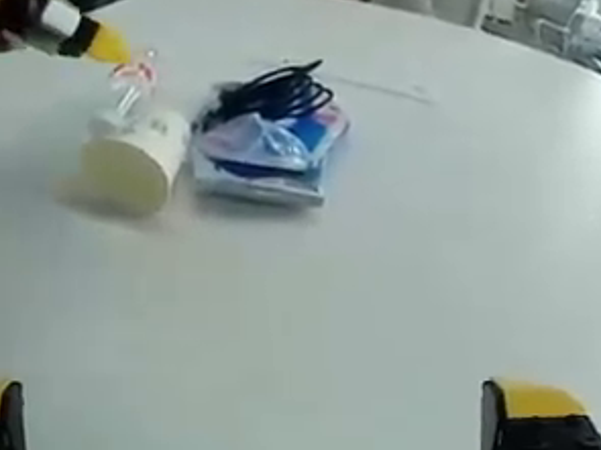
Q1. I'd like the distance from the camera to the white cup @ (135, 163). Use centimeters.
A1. I'd estimate 29.5 centimeters.

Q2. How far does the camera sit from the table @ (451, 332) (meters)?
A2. The depth is 0.268 meters.

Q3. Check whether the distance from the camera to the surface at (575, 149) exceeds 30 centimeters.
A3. yes

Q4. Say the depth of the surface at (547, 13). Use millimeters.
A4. 2154 millimeters or so.

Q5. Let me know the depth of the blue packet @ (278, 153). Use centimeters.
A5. The blue packet @ (278, 153) sits about 35.5 centimeters away.

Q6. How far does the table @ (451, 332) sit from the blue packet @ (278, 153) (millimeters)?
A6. Somewhere around 198 millimeters.

